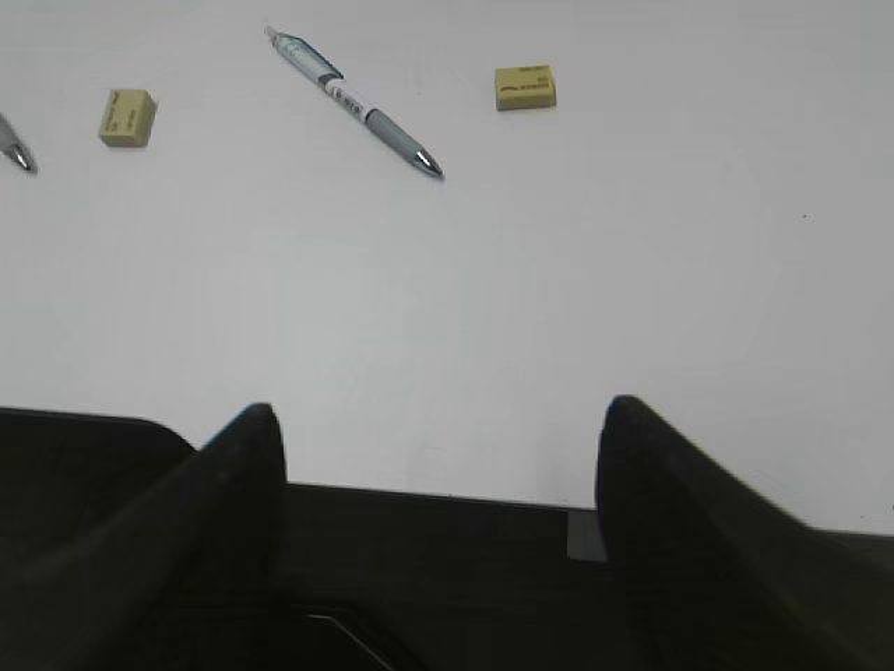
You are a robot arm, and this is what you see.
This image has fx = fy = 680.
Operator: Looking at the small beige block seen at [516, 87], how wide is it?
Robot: Around 0.022 metres across.
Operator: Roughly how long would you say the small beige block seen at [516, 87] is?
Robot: Approximately 0.033 metres.
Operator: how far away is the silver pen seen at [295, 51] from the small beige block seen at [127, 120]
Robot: Around 0.102 metres, point to point.
